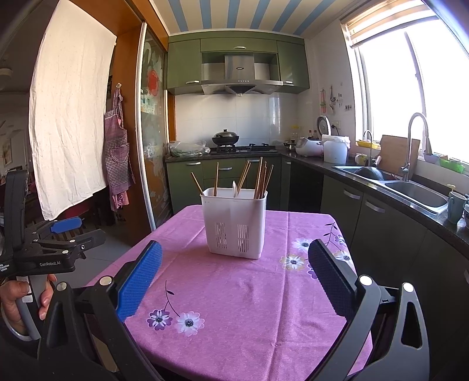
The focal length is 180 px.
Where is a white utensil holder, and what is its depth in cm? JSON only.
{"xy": [235, 222], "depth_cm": 39.1}
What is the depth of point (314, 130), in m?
1.92
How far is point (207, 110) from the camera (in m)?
2.22
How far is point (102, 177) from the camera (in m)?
1.18
